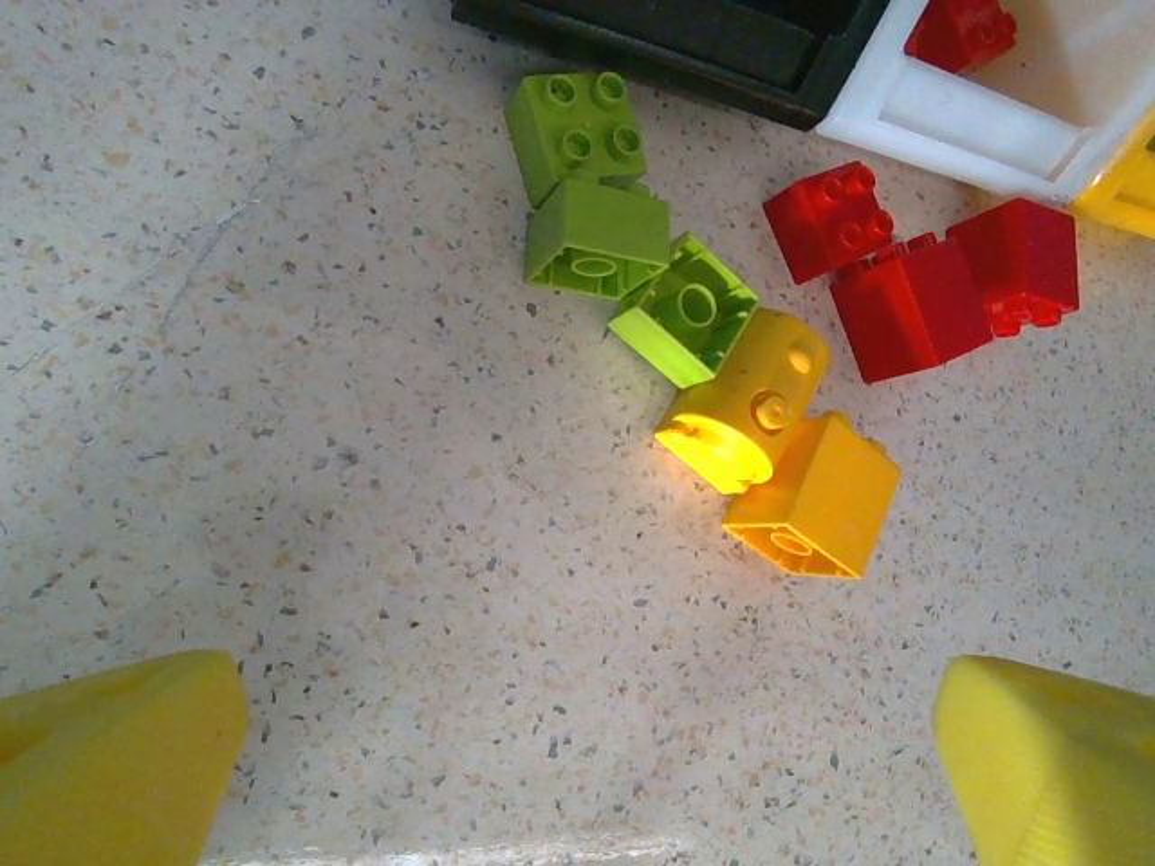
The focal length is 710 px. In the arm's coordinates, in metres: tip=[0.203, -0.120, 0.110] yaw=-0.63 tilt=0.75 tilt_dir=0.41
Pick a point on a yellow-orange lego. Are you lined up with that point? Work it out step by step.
Yellow-orange lego: at (728, 424)
Going straight down, the gripper lands at: (423, 617)
Offset right in the image ~ 0.077 m
Offset up in the image ~ 0.052 m
Image right, in the arm's axes = (cos(yaw), sin(yaw)) = (cos(-0.63), sin(-0.63)) = (0.808, -0.589)
Image up, in the arm's axes = (-sin(yaw), cos(yaw)) = (0.589, 0.808)
Move = offset right * image right + offset up * image up = 0.077 * (0.808, -0.589) + 0.052 * (0.589, 0.808) = (0.093, -0.003) m
Target = tip + move = (0.203, -0.120) + (0.093, -0.003) = (0.296, -0.123) m
Distance to move = sqrt(0.093**2 + (-0.003)**2) = 0.093 m
Lined up (within 0.02 m)? 0.093 >= 0.02, so no
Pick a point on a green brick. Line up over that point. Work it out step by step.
Green brick: at (571, 121)
Going straight down, the gripper lands at: (423, 617)
Offset right in the image ~ 0.032 m
Offset up in the image ~ 0.137 m
Image right, in the arm's axes = (cos(yaw), sin(yaw)) = (cos(-0.63), sin(-0.63)) = (0.808, -0.589)
Image up, in the arm's axes = (-sin(yaw), cos(yaw)) = (0.589, 0.808)
Move = offset right * image right + offset up * image up = 0.032 * (0.808, -0.589) + 0.137 * (0.589, 0.808) = (0.107, 0.092) m
Target = tip + move = (0.203, -0.120) + (0.107, 0.092) = (0.310, -0.028) m
Distance to move = sqrt(0.107**2 + 0.092**2) = 0.141 m
Lined up to begin with (within 0.02 m)? 0.141 >= 0.02, so no
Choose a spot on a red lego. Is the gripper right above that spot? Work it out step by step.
Red lego: at (827, 221)
Going straight down, the gripper lands at: (423, 617)
Offset right in the image ~ 0.124 m
Offset up in the image ~ 0.127 m
Image right, in the arm's axes = (cos(yaw), sin(yaw)) = (cos(-0.63), sin(-0.63)) = (0.808, -0.589)
Image up, in the arm's axes = (-sin(yaw), cos(yaw)) = (0.589, 0.808)
Move = offset right * image right + offset up * image up = 0.124 * (0.808, -0.589) + 0.127 * (0.589, 0.808) = (0.175, 0.030) m
Target = tip + move = (0.203, -0.120) + (0.175, 0.030) = (0.378, -0.090) m
Distance to move = sqrt(0.175**2 + 0.030**2) = 0.178 m
Lined up (within 0.02 m)? 0.178 >= 0.02, so no
